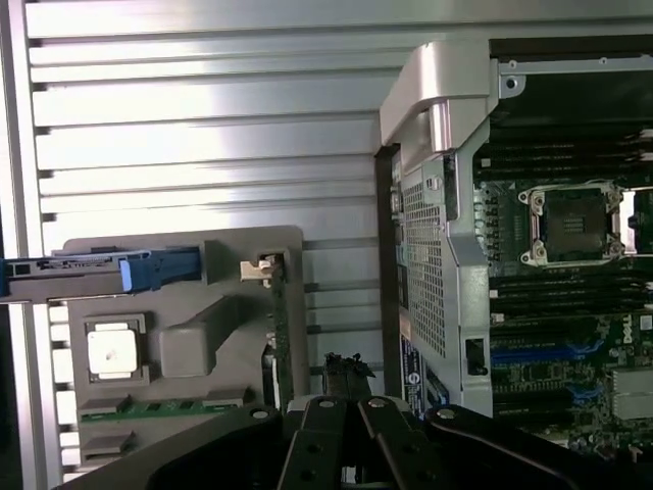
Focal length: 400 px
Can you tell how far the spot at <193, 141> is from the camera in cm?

37.1 cm

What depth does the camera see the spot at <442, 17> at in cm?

36.9 cm

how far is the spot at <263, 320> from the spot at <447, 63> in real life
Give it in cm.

25.9 cm

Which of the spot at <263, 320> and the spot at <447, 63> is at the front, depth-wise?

The spot at <447, 63>

